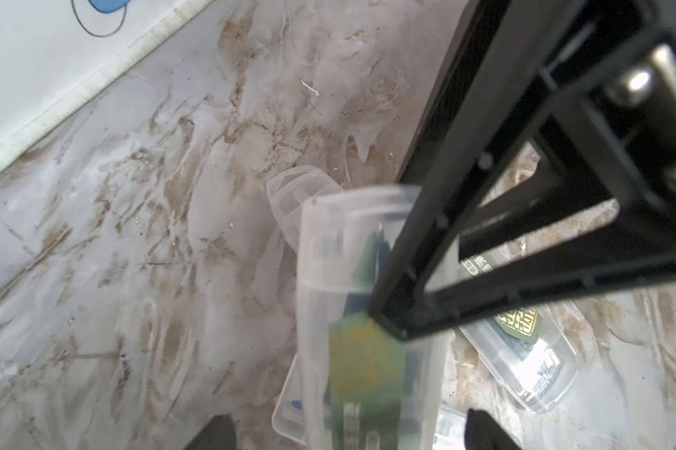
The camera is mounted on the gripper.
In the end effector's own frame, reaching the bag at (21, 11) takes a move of 18.6 centimeters to the left, 10.7 centimeters up and 16.3 centimeters forward.
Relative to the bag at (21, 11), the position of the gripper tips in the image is lower.
